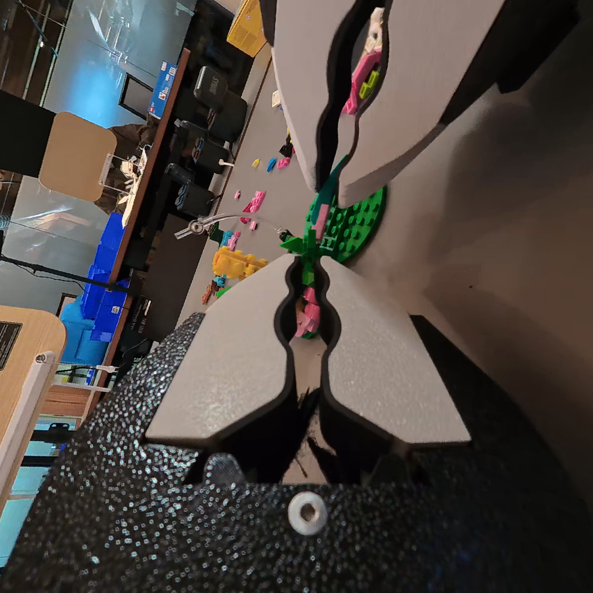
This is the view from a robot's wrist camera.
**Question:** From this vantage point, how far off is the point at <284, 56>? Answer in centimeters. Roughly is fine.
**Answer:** 11

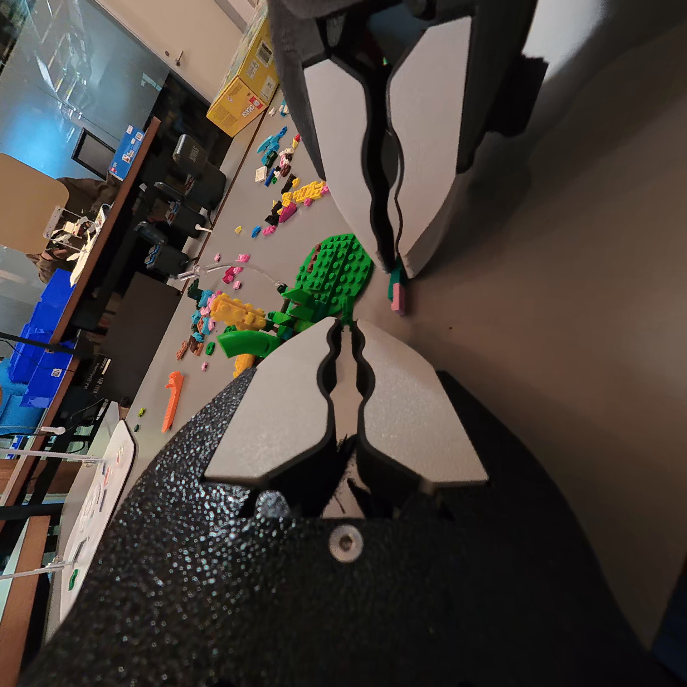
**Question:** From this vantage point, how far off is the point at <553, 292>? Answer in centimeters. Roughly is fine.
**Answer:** 11

